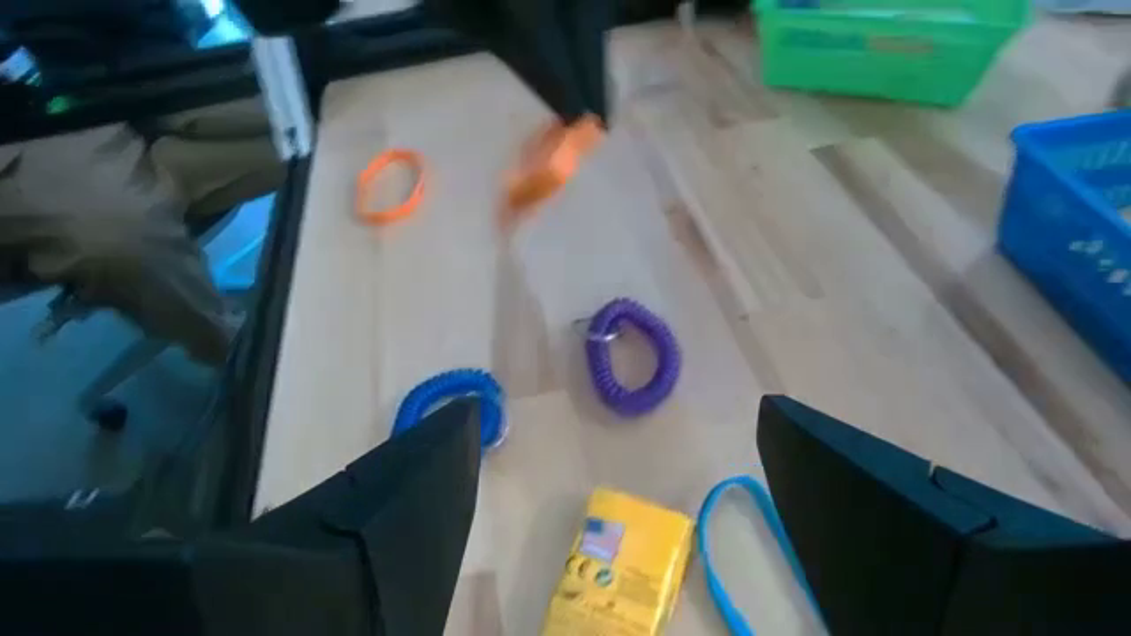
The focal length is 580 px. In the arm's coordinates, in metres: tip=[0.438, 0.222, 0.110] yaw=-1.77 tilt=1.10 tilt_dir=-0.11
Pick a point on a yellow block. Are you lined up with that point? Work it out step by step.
Yellow block: at (617, 557)
Where the gripper would land if lowered vertically: (663, 587)
Error right in the image ≈ -0.014 m
Error up in the image ≈ 0.010 m
Image right, in the arm's axes = (cos(yaw), sin(yaw)) = (cos(-1.77), sin(-1.77)) = (-0.198, -0.980)
Image up, in the arm's axes = (-sin(yaw), cos(yaw)) = (0.980, -0.198)
Move = error right × image right + error up × image up = -0.014 × (-0.198, -0.980) + 0.010 × (0.980, -0.198) = (0.013, 0.012) m
Target = tip + move = (0.438, 0.222) + (0.013, 0.012) = (0.451, 0.234) m
Length of the move = √(0.013² + 0.012²) = 0.018 m
Lined up (within 0.02 m)? 0.018 < 0.02, so yes
